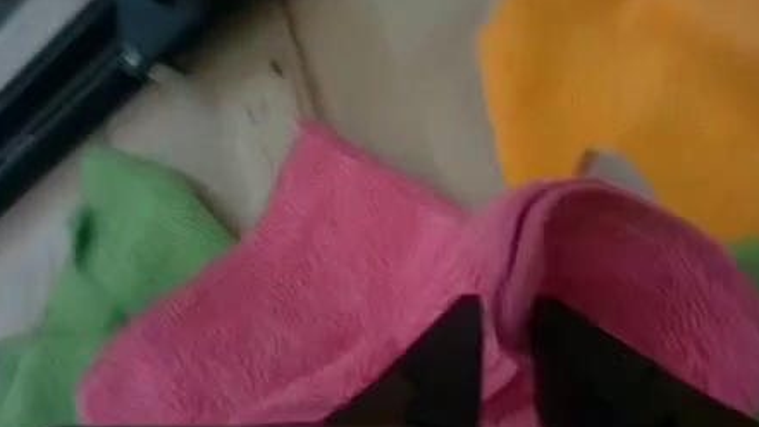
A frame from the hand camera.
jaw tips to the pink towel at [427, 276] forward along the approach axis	7.1 cm
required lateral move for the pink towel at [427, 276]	left
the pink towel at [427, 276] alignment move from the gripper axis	left: 2.3 cm, down: 2.2 cm
